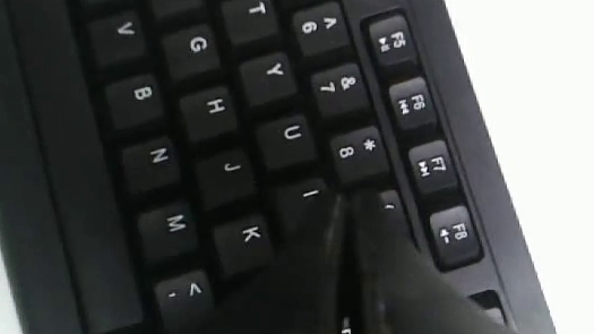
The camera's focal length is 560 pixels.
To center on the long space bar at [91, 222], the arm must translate left.
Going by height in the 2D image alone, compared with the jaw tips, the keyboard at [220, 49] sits higher.
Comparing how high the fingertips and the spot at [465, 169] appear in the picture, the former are lower.
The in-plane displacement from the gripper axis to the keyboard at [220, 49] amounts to 3.6 cm to the left and 3.2 cm up.
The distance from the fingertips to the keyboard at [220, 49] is 7.7 cm.
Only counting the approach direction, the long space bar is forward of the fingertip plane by 3.6 cm.
